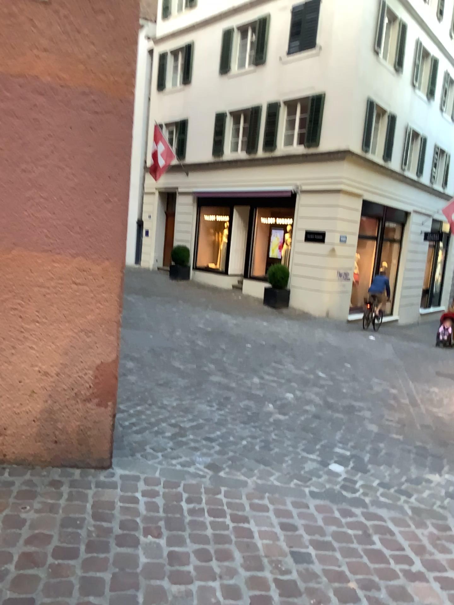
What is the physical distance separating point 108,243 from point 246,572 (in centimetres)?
154

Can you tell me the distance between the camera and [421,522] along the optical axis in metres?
2.43

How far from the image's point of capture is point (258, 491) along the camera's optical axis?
8.27 ft

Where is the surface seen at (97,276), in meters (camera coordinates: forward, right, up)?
(2.44, -0.62, 0.09)

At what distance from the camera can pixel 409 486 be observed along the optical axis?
2.81 m

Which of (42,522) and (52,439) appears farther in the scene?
(52,439)

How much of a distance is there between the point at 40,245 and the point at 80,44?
3.06ft

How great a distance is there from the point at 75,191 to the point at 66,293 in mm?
483

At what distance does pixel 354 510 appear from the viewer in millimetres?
2459

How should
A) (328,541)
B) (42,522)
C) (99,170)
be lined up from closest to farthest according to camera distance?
(42,522), (328,541), (99,170)

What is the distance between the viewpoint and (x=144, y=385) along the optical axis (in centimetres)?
432

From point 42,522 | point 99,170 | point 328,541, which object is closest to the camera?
point 42,522

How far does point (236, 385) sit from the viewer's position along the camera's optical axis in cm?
475

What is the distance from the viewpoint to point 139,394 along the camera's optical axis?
4.00 m

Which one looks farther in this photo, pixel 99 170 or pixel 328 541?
pixel 99 170

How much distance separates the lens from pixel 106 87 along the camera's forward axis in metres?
2.34

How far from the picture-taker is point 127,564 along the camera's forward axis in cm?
186

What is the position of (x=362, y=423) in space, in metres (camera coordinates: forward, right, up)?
(3.99, 1.07, -1.01)

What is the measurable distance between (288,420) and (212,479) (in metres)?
1.31

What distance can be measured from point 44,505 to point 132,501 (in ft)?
1.22

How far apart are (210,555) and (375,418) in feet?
8.48

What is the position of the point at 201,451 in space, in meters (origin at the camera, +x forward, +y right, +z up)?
(2.94, -0.15, -0.91)
